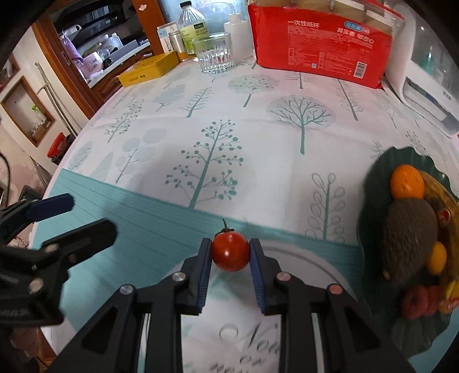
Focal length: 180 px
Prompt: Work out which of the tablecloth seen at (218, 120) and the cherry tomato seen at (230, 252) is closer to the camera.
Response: cherry tomato

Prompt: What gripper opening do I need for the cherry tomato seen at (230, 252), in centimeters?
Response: 2.9

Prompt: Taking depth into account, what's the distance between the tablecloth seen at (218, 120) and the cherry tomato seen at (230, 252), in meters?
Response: 0.179

